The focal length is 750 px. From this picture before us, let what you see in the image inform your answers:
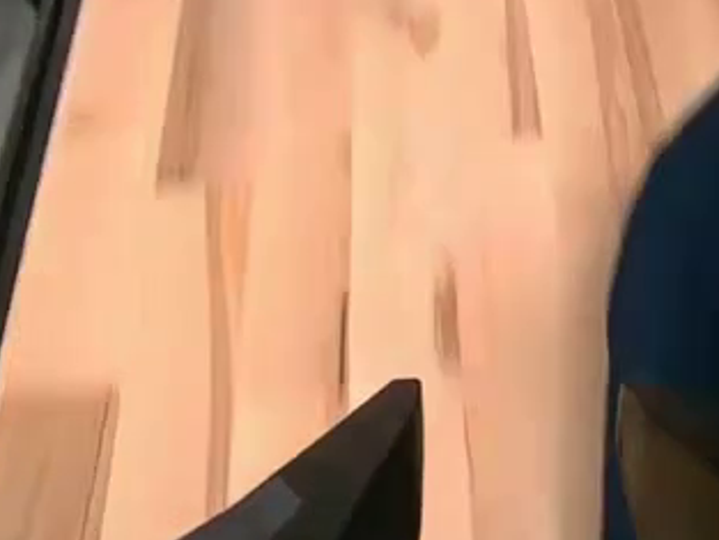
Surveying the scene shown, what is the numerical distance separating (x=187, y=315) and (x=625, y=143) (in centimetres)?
20.6

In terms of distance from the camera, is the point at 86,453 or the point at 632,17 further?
the point at 632,17

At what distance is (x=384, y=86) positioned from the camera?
361mm

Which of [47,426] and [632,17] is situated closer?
[47,426]

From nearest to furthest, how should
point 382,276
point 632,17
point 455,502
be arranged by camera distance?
point 455,502
point 382,276
point 632,17

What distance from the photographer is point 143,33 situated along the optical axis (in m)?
0.393

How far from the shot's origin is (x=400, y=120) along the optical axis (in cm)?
35.0

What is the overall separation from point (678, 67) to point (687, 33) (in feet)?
0.079

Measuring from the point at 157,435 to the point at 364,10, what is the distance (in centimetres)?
23.0

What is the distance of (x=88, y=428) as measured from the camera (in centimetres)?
29.7

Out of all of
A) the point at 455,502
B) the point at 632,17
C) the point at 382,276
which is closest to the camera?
the point at 455,502

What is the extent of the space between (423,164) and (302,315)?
89 mm

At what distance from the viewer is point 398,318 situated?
0.303 meters

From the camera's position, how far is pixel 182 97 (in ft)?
1.214

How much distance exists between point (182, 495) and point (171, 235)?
0.112 meters

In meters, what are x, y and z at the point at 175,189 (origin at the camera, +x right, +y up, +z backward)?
(-0.080, 0.035, -0.345)

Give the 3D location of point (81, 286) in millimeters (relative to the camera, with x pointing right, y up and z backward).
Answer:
(-114, -7, -327)

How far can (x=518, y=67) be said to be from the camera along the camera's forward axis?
35.8 cm

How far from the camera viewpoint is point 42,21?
404mm

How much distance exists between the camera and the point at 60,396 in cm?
30.4

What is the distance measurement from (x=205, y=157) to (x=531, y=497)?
0.206 meters

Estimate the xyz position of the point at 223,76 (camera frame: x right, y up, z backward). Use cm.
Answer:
(-6.4, 9.3, -37.4)

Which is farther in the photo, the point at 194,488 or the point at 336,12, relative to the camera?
the point at 336,12
